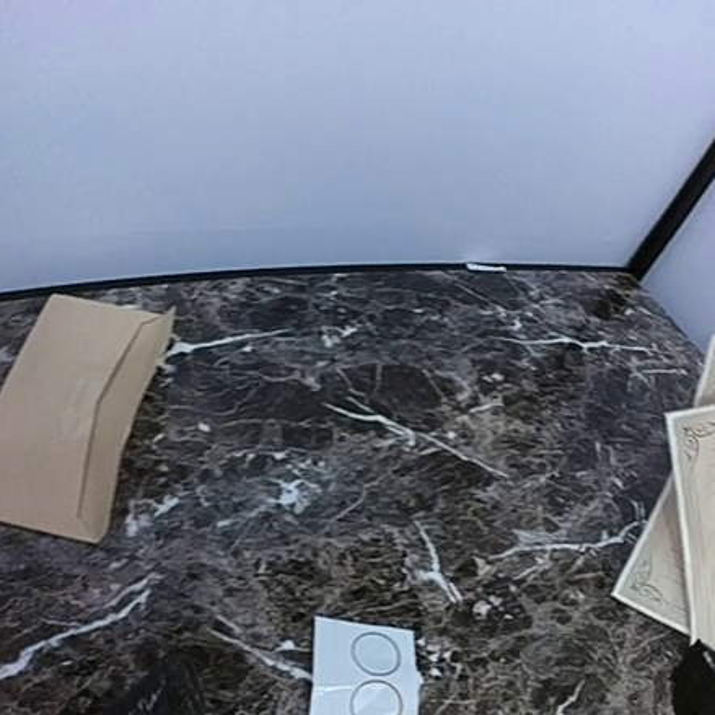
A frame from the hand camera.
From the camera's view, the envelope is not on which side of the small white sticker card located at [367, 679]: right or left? right
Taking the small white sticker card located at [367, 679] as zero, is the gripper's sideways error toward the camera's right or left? right
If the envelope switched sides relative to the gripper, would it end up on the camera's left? no
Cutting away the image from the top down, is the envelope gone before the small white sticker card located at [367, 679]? yes
